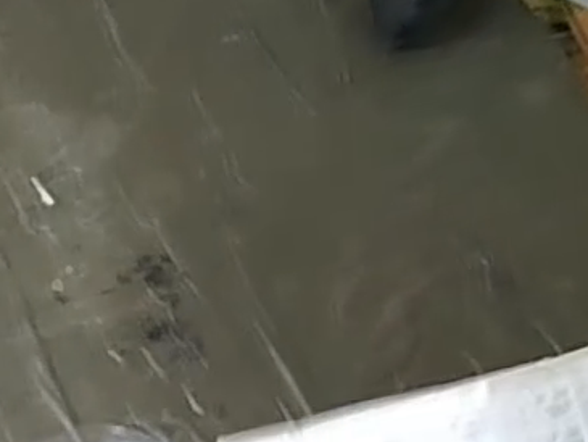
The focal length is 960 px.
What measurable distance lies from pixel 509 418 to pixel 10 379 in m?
0.287

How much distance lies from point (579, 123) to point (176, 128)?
0.880ft

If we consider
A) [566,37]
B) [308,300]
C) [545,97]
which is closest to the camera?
[308,300]

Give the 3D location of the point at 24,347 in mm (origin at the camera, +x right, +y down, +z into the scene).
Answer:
(-166, 78, 573)

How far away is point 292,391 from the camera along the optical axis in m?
0.589

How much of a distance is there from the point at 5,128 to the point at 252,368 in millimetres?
233

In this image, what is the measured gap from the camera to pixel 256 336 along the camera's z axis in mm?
603

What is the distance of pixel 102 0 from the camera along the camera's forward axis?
0.685 meters

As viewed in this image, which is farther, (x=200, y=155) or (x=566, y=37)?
(x=566, y=37)

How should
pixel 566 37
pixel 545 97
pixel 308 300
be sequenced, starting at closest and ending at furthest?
pixel 308 300 → pixel 545 97 → pixel 566 37

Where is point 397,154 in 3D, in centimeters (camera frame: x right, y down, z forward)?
(6.7, -4.4, 66.3)

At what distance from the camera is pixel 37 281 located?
59.4 centimetres

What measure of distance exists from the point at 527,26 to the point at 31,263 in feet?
1.258

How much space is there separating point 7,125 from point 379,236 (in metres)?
0.261

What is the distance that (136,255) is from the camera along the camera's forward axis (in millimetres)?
613

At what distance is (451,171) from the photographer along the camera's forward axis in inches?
26.20

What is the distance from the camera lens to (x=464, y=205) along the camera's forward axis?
660mm

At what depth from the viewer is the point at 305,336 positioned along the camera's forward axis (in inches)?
23.94

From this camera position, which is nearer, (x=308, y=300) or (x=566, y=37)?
(x=308, y=300)

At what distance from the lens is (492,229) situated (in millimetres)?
655

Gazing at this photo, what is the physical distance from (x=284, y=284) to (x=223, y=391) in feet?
0.269

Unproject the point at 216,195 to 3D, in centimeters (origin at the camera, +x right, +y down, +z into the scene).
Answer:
(-5.2, -1.6, 63.5)
